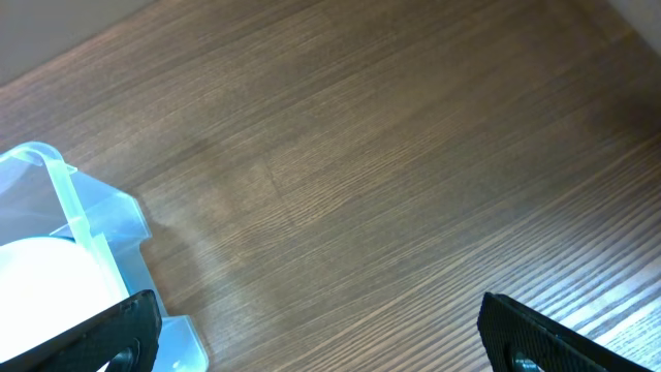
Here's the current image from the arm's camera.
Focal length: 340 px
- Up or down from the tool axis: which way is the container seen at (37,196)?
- Down
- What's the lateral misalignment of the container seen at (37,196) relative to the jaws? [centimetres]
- Left 29.5 centimetres
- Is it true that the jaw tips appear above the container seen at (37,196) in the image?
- No
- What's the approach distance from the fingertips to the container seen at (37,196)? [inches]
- 8.9 inches
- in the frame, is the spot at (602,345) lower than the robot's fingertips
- Yes
